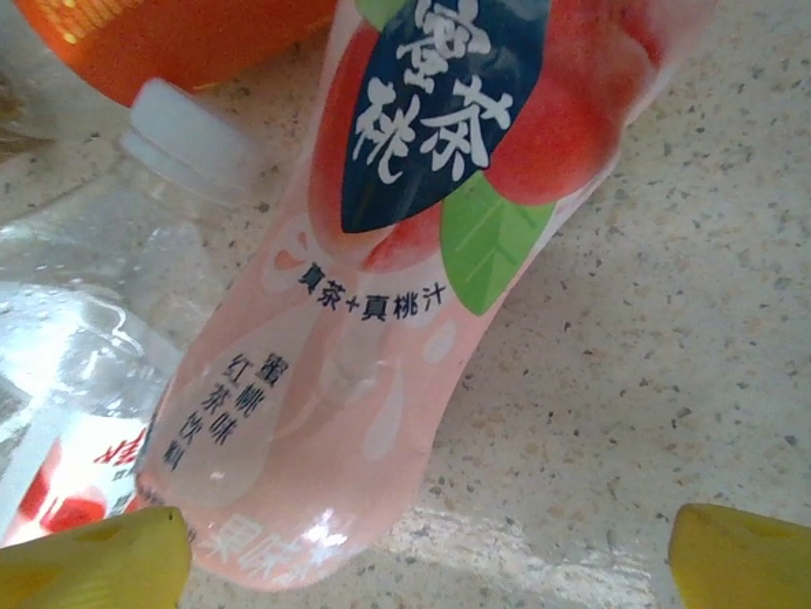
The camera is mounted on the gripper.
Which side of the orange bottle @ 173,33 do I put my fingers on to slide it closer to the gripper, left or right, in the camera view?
Left.

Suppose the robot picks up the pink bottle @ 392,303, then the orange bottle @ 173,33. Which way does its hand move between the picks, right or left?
Left.

